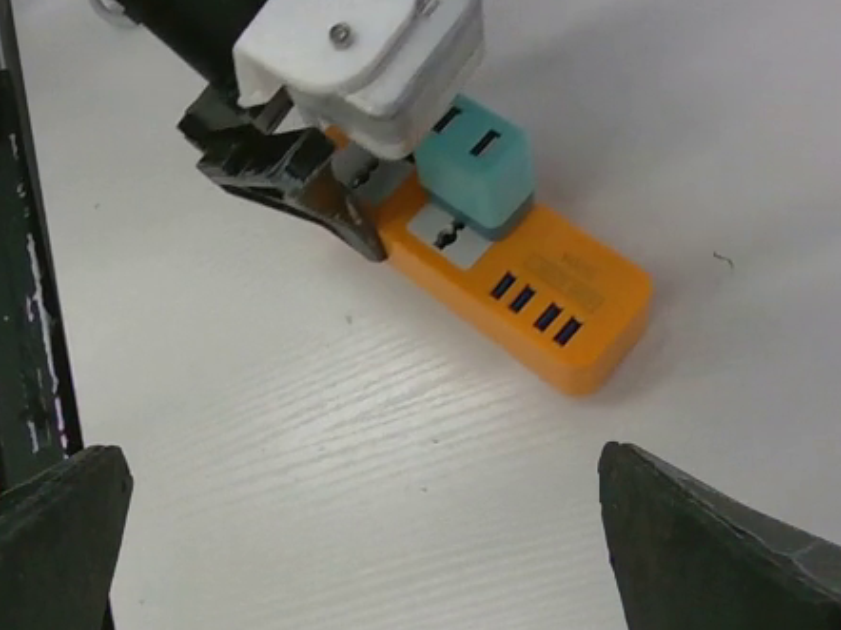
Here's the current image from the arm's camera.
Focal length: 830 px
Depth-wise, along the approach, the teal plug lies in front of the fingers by 153 millimetres.
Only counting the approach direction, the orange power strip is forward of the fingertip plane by 134 millimetres.
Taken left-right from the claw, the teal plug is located 39 millimetres right.
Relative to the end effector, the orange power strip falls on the right.
